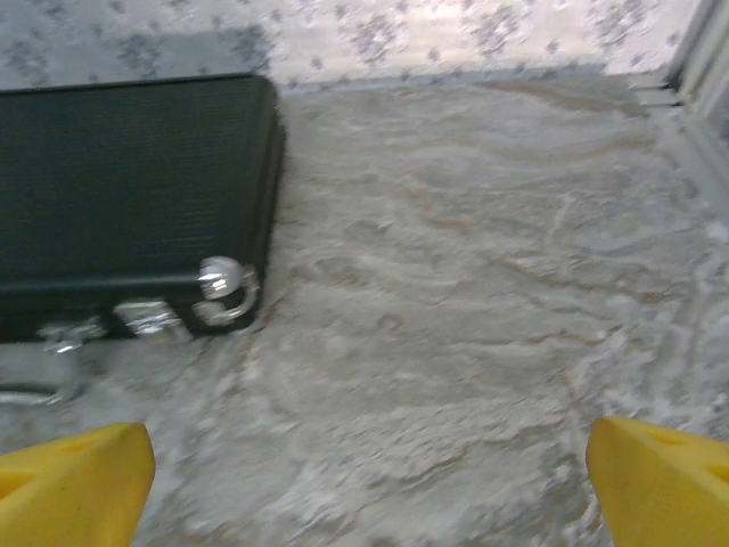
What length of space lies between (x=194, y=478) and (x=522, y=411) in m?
0.174

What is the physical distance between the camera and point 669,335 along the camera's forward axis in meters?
0.255

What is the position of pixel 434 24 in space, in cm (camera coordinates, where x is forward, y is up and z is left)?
(41.5, 23.4, -6.4)

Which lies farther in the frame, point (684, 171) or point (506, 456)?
point (684, 171)

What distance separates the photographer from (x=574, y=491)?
210 mm

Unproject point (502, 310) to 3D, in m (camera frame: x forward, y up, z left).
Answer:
(0.273, -0.022, -0.084)

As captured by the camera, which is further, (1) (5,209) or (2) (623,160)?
(2) (623,160)

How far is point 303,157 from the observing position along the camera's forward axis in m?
0.377

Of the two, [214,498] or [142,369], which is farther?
[142,369]

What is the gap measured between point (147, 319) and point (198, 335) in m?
0.030

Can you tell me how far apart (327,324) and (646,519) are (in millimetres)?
213

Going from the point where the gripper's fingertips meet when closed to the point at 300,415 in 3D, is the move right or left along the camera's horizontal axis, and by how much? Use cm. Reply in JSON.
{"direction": "left", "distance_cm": 3.7}

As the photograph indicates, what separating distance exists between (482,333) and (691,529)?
0.200 meters

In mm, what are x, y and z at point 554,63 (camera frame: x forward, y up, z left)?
(444, 212, -190)

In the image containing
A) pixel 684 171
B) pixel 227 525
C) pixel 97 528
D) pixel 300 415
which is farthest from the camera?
pixel 684 171

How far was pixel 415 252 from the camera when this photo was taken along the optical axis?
1.003 ft

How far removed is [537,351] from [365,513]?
0.423ft

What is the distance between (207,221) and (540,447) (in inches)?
8.33

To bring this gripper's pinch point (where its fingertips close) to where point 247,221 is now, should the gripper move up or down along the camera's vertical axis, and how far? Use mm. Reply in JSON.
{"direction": "up", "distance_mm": 65}

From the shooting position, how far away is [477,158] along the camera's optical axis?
1.184ft

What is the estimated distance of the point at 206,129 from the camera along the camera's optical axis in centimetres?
29.8

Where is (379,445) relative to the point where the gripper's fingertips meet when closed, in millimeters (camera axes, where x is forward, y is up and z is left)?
(136, -53, -6)

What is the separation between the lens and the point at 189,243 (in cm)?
23.6

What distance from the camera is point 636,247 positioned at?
0.968ft

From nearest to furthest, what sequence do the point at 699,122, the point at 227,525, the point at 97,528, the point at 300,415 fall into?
1. the point at 97,528
2. the point at 227,525
3. the point at 300,415
4. the point at 699,122

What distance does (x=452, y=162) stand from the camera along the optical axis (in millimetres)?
360

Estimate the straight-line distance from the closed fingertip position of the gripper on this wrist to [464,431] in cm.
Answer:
15.4
